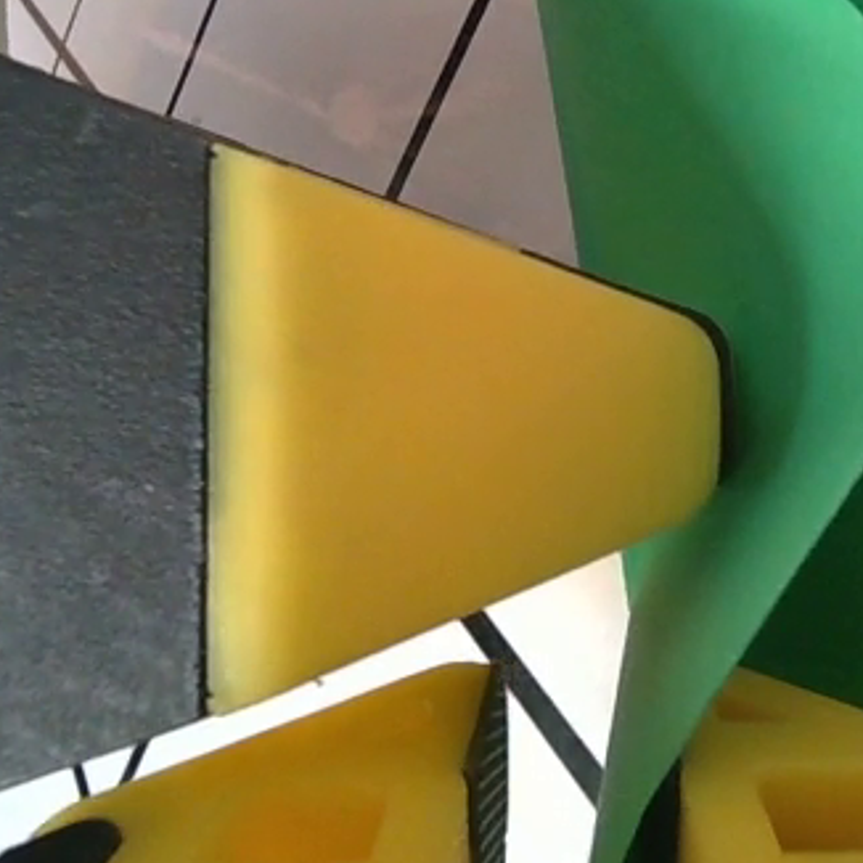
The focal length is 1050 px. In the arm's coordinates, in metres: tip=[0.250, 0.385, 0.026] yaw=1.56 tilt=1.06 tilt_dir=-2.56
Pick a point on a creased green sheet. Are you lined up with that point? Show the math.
Creased green sheet: at (814, 162)
Going straight down, the gripper lands at: (575, 712)
Error right in the picture ≈ 0.029 m
Error up in the picture ≈ 0.043 m
Picture right, in the arm's axes = (cos(yaw), sin(yaw)) = (cos(1.56), sin(1.56)) = (0.011, 1.000)
Picture up, in the arm's axes = (-sin(yaw), cos(yaw)) = (-1.000, 0.011)
Move = error right × picture right + error up × picture up = 0.029 × (0.011, 1.000) + 0.043 × (-1.000, 0.011) = (-0.043, 0.029) m
Target = tip + move = (0.250, 0.385) + (-0.043, 0.029) = (0.207, 0.414) m
Distance to move = √((-0.043)² + 0.029²) = 0.052 m
Lined up (within 0.02 m)? 0.052 ≥ 0.02, so no
